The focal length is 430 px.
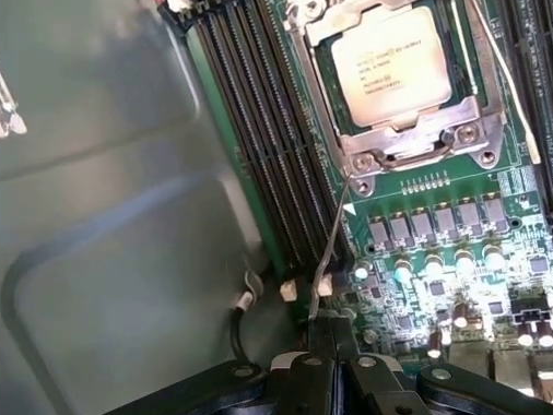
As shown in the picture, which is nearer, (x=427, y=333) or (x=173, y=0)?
(x=173, y=0)

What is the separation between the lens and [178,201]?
19.4cm

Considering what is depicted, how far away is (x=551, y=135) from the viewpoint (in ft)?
0.539

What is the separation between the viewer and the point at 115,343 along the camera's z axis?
15.1 centimetres

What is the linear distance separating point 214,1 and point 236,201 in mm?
97

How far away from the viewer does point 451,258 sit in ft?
0.656

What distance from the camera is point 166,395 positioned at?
0.307ft

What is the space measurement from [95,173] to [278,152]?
90 mm

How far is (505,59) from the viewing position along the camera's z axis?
6.39 inches

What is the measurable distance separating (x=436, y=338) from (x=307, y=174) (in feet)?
0.352

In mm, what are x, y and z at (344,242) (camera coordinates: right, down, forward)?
(35, 18, 215)

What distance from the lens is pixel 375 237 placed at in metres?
0.206

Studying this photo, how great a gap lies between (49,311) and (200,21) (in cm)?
14.2

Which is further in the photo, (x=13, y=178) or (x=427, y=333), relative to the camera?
(x=427, y=333)

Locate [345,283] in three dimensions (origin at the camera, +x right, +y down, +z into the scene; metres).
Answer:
(0.035, 0.038, 0.214)

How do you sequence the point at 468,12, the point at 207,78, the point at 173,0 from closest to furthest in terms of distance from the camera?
the point at 468,12 → the point at 173,0 → the point at 207,78

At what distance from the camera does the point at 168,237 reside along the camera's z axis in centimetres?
18.5

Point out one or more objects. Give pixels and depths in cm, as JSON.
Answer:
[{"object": "thin metal socket lever", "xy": [331, 239], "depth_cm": 21.4}, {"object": "metal-framed socket", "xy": [325, 11], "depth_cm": 18.1}, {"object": "cpu", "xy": [392, 64], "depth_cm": 17.5}]
